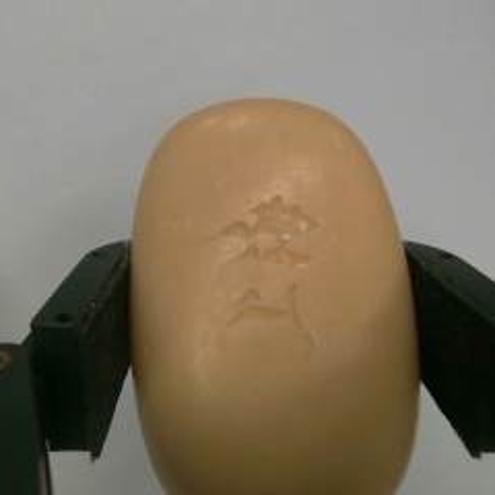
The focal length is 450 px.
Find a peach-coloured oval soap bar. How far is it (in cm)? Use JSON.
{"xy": [275, 331], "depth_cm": 7.4}
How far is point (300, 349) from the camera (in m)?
0.073
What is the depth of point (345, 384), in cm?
7.3
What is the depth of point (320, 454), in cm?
7.1
